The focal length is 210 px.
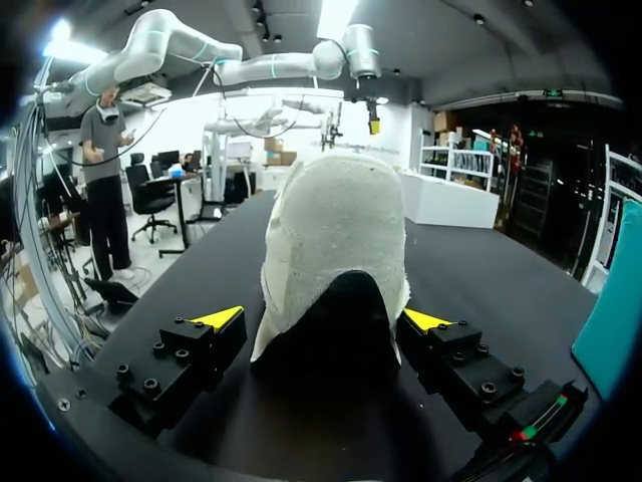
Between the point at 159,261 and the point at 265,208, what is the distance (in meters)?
1.835

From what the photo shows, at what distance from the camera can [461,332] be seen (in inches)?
2.57

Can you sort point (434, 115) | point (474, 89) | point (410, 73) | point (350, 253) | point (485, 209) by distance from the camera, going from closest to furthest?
1. point (350, 253)
2. point (485, 209)
3. point (474, 89)
4. point (410, 73)
5. point (434, 115)

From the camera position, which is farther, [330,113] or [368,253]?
[330,113]

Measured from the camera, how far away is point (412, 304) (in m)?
0.179

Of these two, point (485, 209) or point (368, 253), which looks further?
point (485, 209)

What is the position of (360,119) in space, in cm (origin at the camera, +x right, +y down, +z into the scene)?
(84.9, -262.5, 420.5)

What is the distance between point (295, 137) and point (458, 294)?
14.613ft

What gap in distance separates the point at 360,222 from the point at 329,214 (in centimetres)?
1.2

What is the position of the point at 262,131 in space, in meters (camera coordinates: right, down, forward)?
(-0.498, -0.875, 1.553)

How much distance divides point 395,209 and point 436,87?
17.537 ft

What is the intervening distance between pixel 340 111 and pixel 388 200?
1737mm

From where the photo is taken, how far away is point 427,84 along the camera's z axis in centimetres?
364.7

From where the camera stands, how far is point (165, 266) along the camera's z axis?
1540 millimetres

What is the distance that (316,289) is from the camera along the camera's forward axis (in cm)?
8.0

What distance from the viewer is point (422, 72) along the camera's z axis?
10.983 ft

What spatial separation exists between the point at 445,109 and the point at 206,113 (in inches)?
220.81

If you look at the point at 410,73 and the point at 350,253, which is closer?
the point at 350,253

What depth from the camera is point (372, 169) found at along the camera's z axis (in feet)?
0.238

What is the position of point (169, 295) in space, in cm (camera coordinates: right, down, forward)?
(-14.8, 5.6, 16.1)

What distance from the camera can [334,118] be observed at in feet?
4.967

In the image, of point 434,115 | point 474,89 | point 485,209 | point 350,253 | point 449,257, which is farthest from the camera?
point 434,115

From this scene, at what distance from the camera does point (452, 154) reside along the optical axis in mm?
3265
